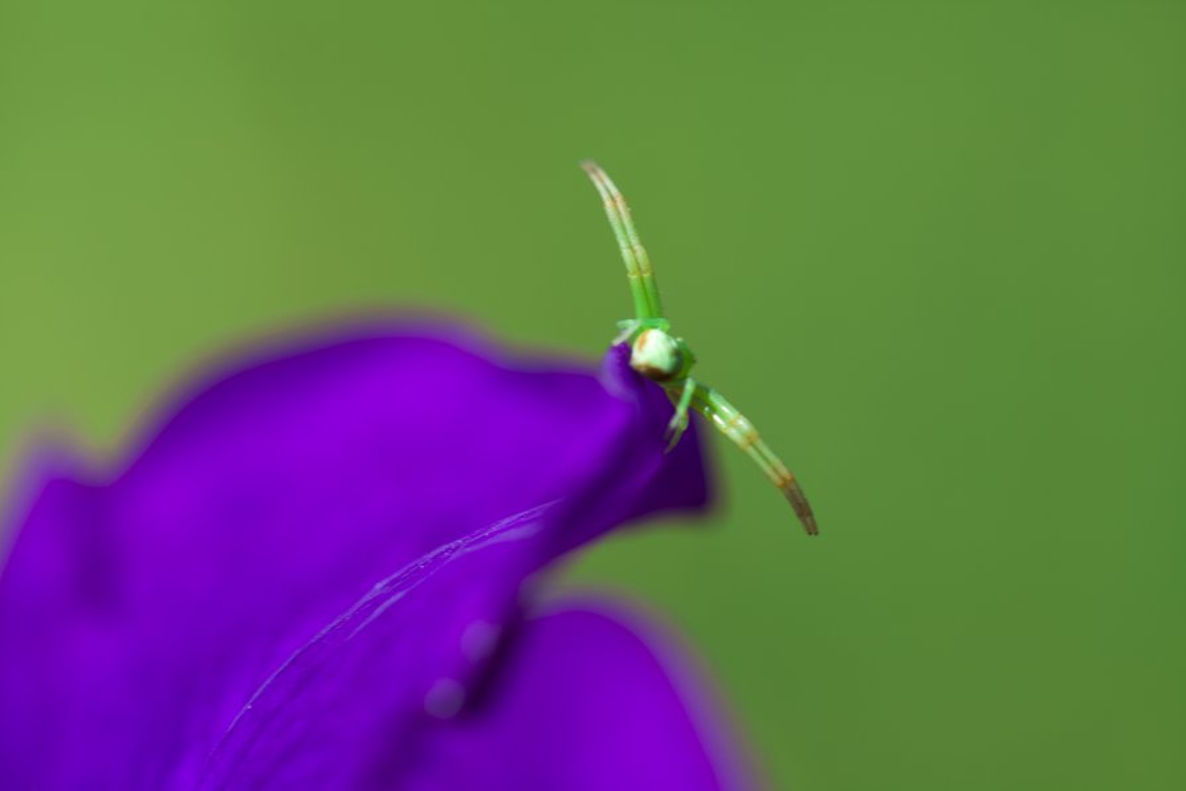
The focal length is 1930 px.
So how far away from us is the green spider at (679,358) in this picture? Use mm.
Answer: 61 millimeters
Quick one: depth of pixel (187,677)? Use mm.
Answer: 67 millimeters
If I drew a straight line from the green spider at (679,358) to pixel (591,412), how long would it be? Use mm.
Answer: 3 millimeters
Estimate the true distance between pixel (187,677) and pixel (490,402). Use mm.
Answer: 14 millimeters
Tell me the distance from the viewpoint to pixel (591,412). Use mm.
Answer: 62 millimeters
